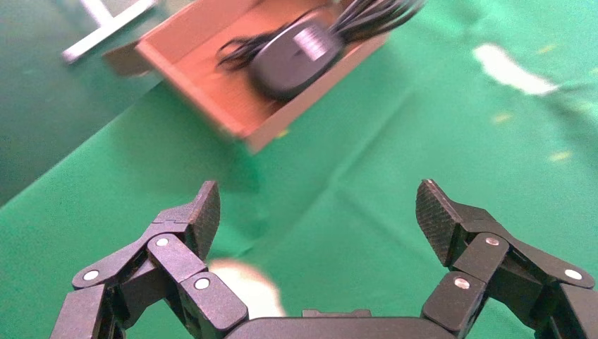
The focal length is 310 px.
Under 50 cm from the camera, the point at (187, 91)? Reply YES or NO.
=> YES
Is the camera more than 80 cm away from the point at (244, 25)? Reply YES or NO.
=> NO
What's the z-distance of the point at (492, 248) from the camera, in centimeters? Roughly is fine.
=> 10 cm
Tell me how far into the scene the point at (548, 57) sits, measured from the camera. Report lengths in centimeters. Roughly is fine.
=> 37 cm
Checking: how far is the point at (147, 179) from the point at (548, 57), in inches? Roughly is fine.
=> 19 in
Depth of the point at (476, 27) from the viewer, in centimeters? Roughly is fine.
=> 39 cm
